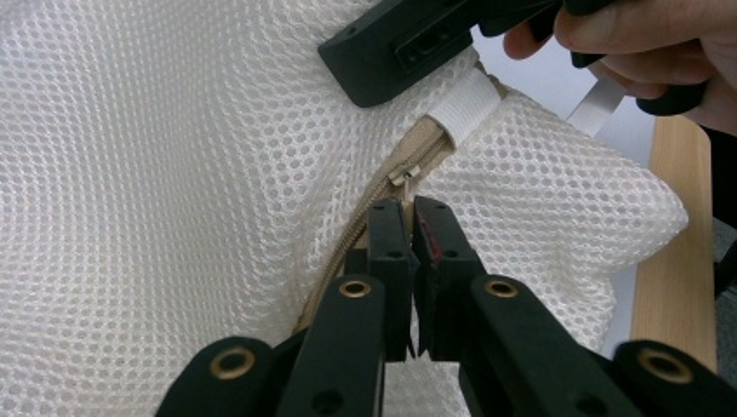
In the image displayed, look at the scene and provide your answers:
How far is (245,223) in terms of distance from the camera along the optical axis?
5.73 inches

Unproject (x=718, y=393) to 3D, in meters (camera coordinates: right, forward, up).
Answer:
(0.047, 0.050, -0.025)

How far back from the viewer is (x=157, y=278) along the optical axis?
16.1 cm

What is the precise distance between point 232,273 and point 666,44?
0.567 feet

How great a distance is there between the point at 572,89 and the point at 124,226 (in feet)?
1.095

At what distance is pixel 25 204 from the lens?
0.171 m

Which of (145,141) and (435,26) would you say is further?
(145,141)

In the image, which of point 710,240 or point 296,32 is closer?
point 296,32

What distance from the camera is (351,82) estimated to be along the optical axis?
129mm

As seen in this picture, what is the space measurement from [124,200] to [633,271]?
0.283 meters

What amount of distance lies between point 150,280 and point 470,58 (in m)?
0.159

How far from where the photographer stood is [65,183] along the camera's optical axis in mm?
174

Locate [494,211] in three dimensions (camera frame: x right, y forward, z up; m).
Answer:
(0.045, 0.134, -0.001)

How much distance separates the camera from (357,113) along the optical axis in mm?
140

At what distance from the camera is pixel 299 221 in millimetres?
135

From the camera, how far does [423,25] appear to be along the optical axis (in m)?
0.118

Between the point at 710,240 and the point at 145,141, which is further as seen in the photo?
the point at 710,240

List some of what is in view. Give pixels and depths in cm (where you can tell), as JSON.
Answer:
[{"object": "slider", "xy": [404, 174], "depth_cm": 13.5}, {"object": "tan zipper", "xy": [348, 244]}]
